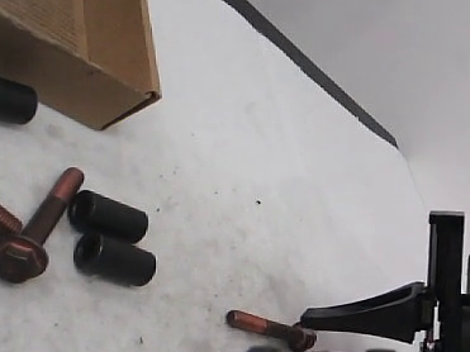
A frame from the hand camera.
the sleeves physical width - 1.6 centimeters
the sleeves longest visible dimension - 3.7 centimeters
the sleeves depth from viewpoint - 29.0 centimeters
